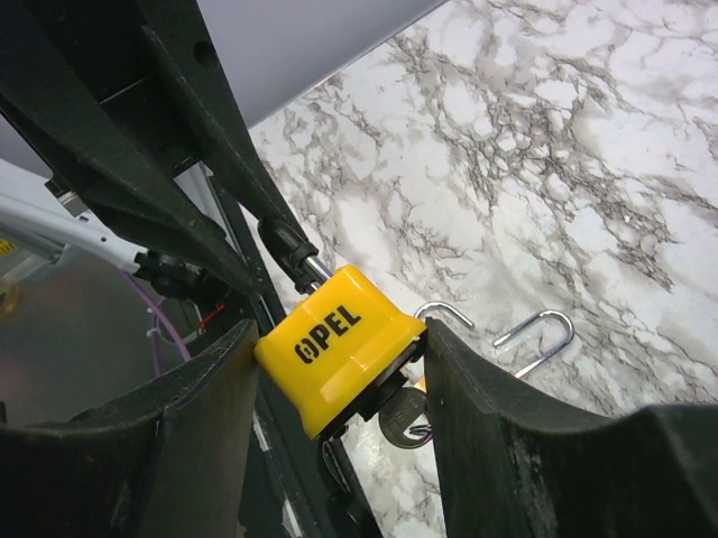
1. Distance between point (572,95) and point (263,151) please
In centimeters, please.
That's roughly 45.1 centimeters.
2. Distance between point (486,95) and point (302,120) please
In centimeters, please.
That's roughly 28.2 centimeters.
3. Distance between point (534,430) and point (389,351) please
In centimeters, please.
That's roughly 7.8 centimeters.
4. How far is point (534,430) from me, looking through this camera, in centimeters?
About 5.2 centimeters from the camera.
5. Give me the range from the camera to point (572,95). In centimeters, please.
Maybe 56.6 centimeters.
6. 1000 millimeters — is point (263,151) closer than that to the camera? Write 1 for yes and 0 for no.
1
